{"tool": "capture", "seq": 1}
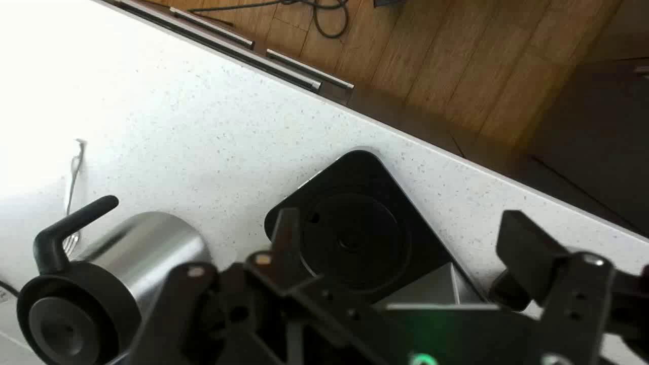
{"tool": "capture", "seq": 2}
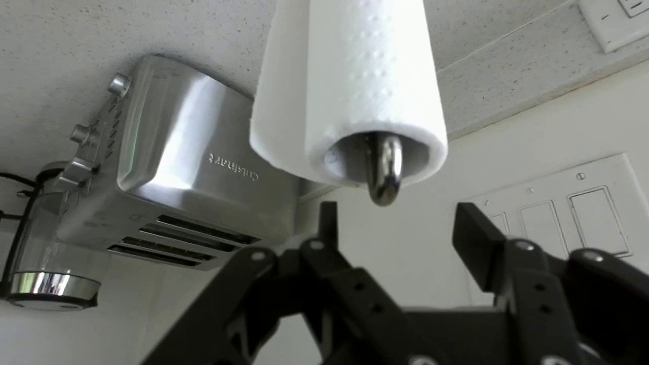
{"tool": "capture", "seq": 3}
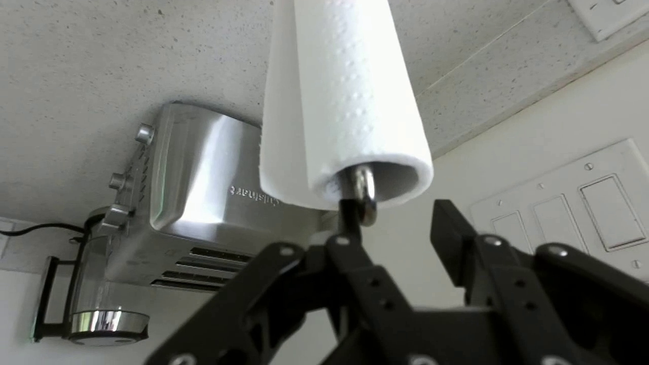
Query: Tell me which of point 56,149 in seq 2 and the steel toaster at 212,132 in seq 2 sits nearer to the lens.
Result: the steel toaster at 212,132 in seq 2
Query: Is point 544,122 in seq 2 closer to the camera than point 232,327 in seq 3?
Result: no
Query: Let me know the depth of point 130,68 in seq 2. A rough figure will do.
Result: 51 cm
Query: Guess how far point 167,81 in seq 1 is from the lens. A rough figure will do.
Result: 48 cm
